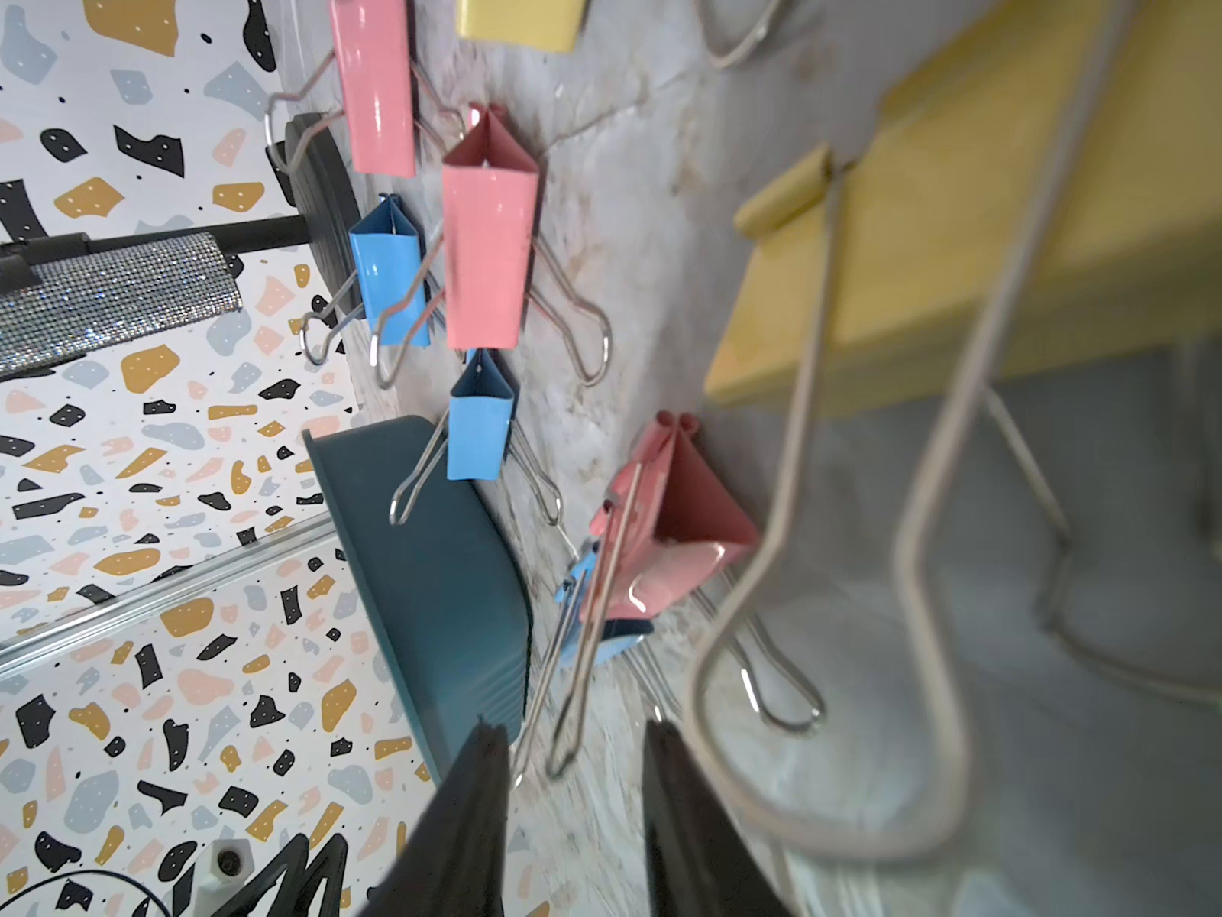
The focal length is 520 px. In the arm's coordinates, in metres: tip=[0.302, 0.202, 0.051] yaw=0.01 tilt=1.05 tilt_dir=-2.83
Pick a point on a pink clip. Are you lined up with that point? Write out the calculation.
Pink clip: pixel (491, 173)
Going straight down, the gripper lands at: (734, 644)
Error right in the picture ≈ -0.077 m
Error up in the picture ≈ 0.071 m
Picture right, in the arm's axes = (cos(yaw), sin(yaw)) = (cos(0.01), sin(0.01)) = (1.000, 0.010)
Picture up, in the arm's axes = (-sin(yaw), cos(yaw)) = (-0.010, 1.000)
Move = error right * picture right + error up * picture up = -0.077 * (1.000, 0.010) + 0.071 * (-0.010, 1.000) = (-0.078, 0.070) m
New position = tip + move = (0.302, 0.202) + (-0.078, 0.070) = (0.224, 0.272) m
Distance to move = sqrt((-0.078)^2 + 0.070^2) = 0.105 m
Lined up (within 0.02 m)? 0.105 >= 0.02, so no
